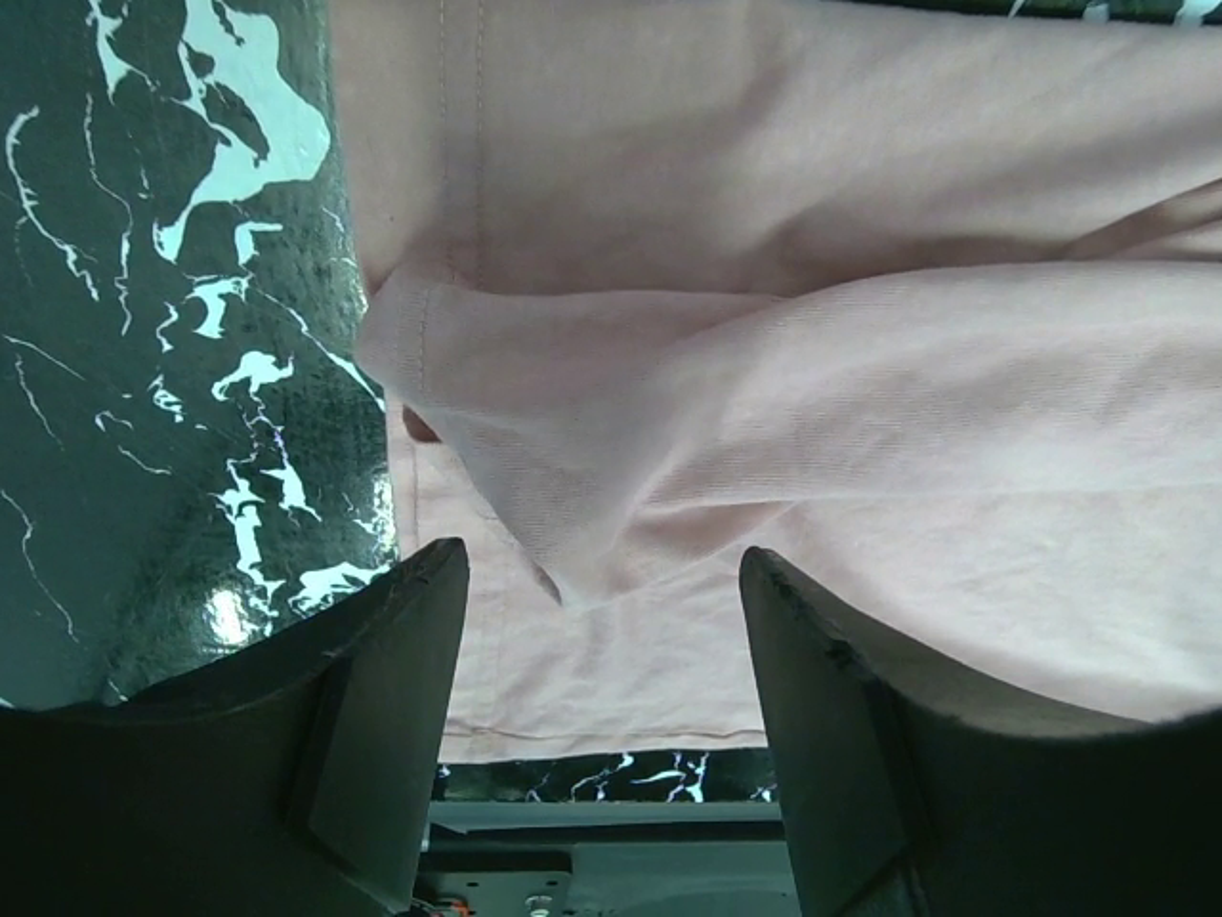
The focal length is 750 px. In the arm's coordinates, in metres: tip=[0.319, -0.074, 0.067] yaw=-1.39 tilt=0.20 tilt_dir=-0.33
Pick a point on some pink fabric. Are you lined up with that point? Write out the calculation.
Pink fabric: at (842, 287)
Where the gripper would land: (601, 538)
Offset right in the image ≈ 0.053 m
Offset up in the image ≈ 0.040 m
Image right, in the arm's axes = (cos(yaw), sin(yaw)) = (cos(-1.39), sin(-1.39)) = (0.180, -0.984)
Image up, in the arm's axes = (-sin(yaw), cos(yaw)) = (0.984, 0.180)
Move = offset right * image right + offset up * image up = 0.053 * (0.180, -0.984) + 0.040 * (0.984, 0.180) = (0.049, -0.045) m
Goal = tip + move = (0.319, -0.074) + (0.049, -0.045) = (0.368, -0.119) m
Distance to move = sqrt(0.049^2 + (-0.045)^2) = 0.067 m
Lined up (within 0.02 m)? 0.067 >= 0.02, so no
